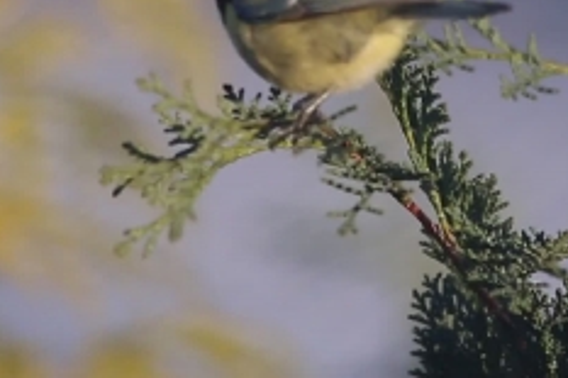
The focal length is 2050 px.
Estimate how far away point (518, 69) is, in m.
0.71
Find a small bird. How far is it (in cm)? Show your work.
Pixel: (323, 20)
Endpoints: (220, 13), (508, 10)
Apparent size = sqrt((508 - 220)**2 + (13 - 10)**2) = 288 px
True size ~ 11.0 cm
Depth = focal length * true size / apparent size = 2050 * 11.0 / 288 = 78.3 cm
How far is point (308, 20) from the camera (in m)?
0.79
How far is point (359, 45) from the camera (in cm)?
75.7
